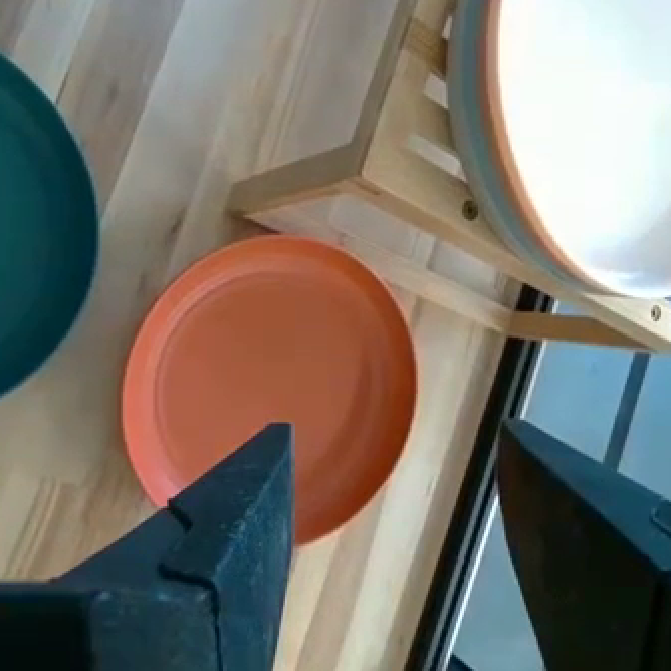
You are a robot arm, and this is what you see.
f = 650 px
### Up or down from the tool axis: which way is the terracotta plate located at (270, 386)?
down

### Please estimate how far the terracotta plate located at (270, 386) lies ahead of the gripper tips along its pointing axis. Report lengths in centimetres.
approx. 28.8 centimetres

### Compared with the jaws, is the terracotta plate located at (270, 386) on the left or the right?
left

